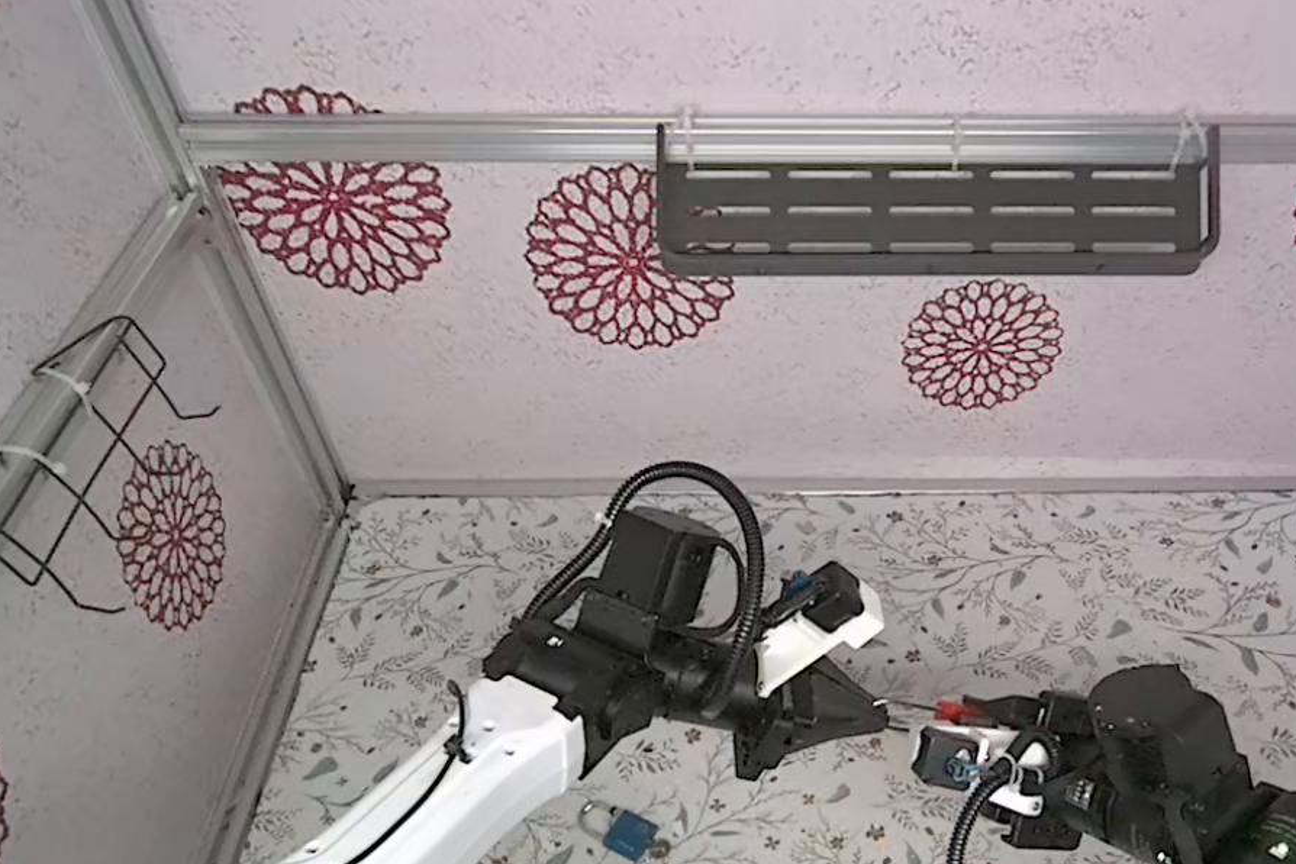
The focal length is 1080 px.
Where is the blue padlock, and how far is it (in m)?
(631, 835), 0.957 m
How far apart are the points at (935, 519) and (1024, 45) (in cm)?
49.0
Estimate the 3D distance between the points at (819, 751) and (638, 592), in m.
0.43
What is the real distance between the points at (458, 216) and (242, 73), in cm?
20.2
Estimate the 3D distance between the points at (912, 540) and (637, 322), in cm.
37.5
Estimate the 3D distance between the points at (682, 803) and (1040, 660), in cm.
38.6
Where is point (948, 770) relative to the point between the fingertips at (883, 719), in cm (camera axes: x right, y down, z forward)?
3.0, 1.7, -10.9
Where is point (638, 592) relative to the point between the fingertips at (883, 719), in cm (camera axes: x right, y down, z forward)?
-15.2, -8.8, -11.4
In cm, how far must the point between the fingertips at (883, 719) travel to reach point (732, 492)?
21.4
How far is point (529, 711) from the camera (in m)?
0.56
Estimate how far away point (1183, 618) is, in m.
1.13
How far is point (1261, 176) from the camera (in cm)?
100.2
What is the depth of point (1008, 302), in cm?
110.5
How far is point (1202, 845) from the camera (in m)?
0.58
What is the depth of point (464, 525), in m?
1.20
